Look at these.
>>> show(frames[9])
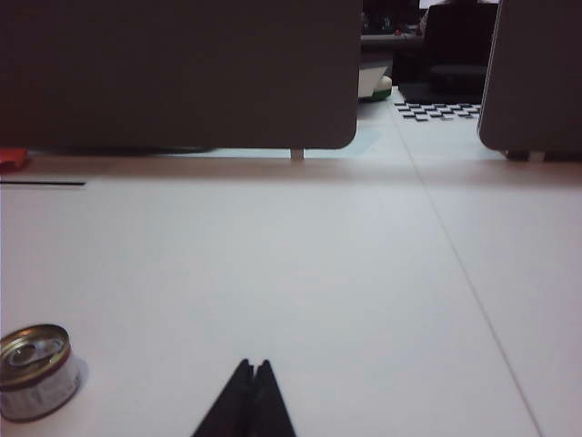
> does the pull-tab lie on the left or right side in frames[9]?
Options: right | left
left
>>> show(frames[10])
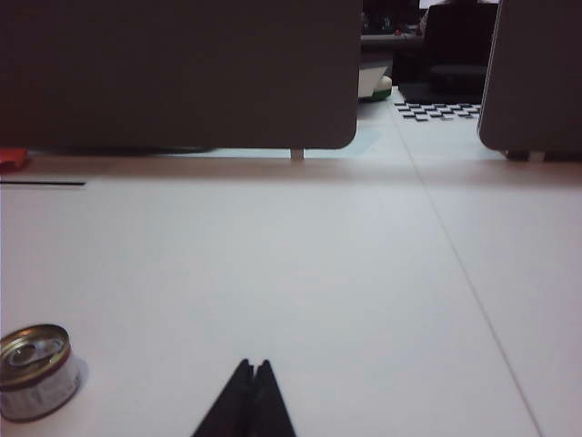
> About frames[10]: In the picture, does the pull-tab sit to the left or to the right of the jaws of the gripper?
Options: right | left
left
